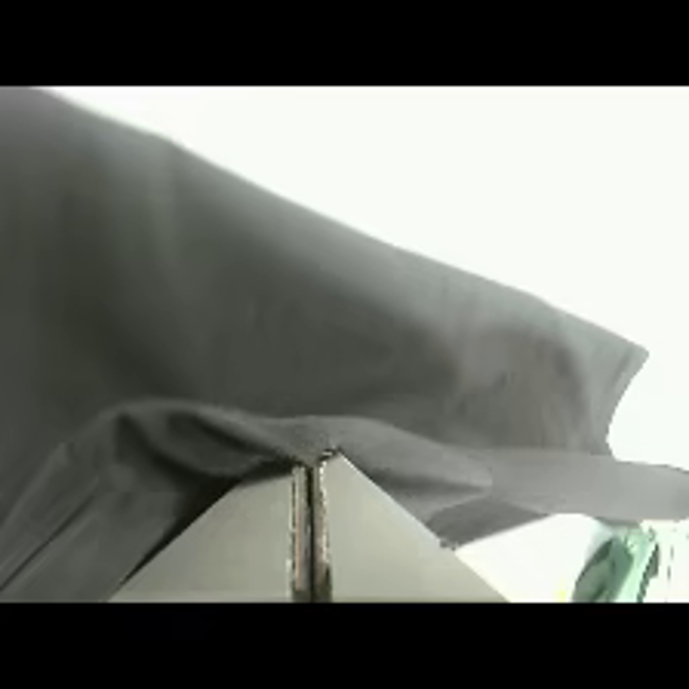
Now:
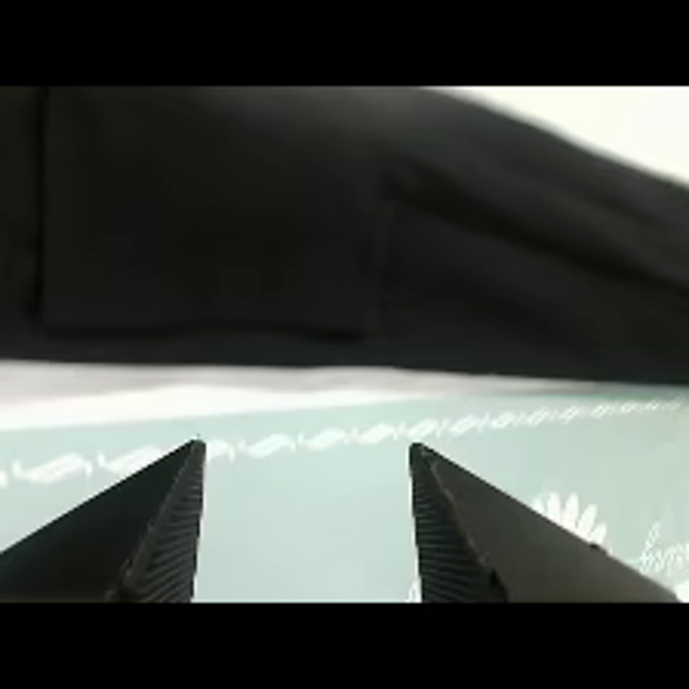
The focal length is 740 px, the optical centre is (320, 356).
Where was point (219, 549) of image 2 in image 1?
out of view
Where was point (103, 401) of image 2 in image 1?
out of view
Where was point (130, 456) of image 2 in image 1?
out of view
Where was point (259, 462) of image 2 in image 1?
out of view
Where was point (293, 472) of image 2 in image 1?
out of view
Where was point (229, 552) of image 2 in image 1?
out of view
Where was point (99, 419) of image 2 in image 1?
out of view
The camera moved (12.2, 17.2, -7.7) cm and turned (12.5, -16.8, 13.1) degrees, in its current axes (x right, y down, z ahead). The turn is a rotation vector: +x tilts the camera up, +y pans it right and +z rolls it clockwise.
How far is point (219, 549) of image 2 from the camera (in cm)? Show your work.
Match in image 1: out of view, so can't triangulate
Estimated depth: about 34.7 cm
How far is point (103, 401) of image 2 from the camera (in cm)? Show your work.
Match in image 1: out of view, so can't triangulate
Estimated depth: about 32.1 cm
